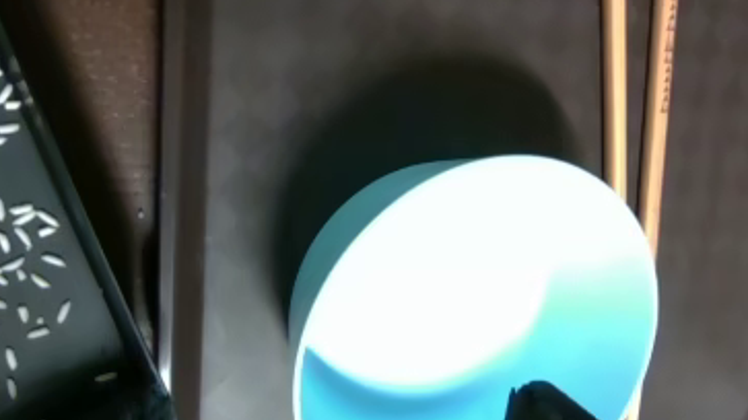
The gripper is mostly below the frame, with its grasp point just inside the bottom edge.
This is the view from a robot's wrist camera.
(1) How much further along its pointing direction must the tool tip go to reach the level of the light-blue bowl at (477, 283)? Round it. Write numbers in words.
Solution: Thirteen centimetres.
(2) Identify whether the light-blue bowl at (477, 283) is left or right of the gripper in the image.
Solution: Right.
